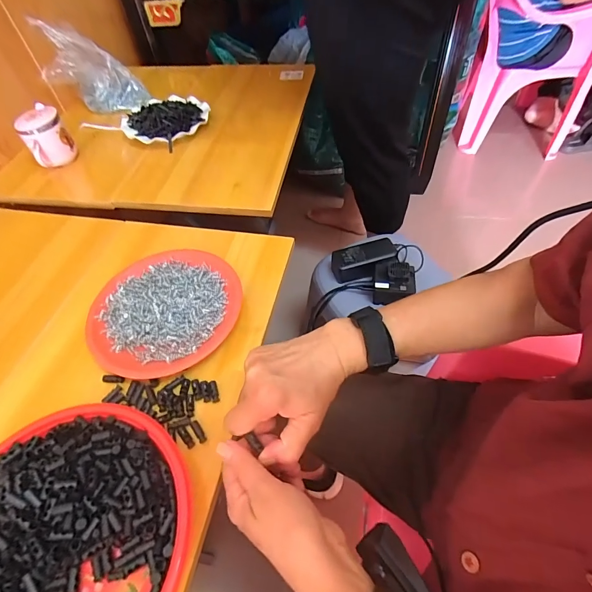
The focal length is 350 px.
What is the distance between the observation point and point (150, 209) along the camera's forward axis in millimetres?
638

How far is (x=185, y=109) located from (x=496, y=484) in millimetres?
833

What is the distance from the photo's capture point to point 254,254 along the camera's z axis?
1.749ft

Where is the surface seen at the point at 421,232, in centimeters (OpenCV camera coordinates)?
(49.8, -25.1, 139.5)

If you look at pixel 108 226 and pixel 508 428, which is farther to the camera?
pixel 108 226

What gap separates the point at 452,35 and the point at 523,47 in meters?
0.436

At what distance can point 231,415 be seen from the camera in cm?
29.8

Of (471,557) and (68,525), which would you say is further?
(68,525)

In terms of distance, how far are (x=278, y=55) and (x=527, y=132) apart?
1097 millimetres

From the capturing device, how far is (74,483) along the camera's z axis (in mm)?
322

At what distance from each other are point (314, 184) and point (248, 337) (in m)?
1.040

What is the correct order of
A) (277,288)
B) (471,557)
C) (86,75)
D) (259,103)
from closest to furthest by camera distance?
(471,557), (277,288), (86,75), (259,103)

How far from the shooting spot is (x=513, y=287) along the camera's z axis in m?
0.317

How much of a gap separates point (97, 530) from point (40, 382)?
0.775 ft

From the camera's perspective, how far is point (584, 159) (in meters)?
1.437

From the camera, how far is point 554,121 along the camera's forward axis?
149.9cm

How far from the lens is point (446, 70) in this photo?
1.098 metres

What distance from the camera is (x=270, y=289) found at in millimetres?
500

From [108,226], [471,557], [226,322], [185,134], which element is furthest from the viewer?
[185,134]

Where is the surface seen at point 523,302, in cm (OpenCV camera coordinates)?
(20.7, 0.6, 32.0)

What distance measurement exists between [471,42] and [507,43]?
273 mm

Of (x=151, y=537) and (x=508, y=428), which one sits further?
(x=151, y=537)

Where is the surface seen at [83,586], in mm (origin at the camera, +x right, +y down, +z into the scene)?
(-182, 249, 302)
